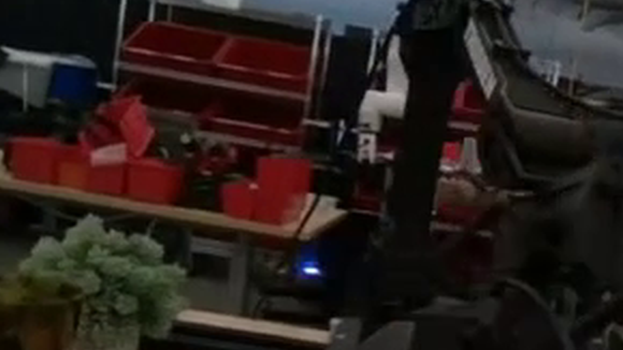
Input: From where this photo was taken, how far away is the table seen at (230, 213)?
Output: roughly 2.55m
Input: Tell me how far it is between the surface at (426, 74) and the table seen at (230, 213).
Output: roughly 1.90m
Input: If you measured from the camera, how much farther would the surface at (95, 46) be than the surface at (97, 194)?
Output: roughly 3.03m
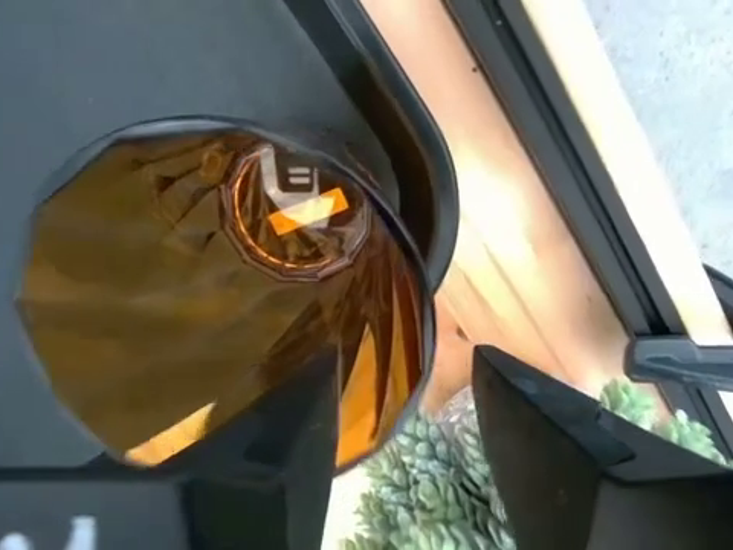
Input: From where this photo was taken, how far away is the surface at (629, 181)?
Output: roughly 0.21m
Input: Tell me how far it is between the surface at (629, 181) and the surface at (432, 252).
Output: roughly 0.09m
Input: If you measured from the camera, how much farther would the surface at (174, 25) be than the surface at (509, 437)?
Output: roughly 0.11m
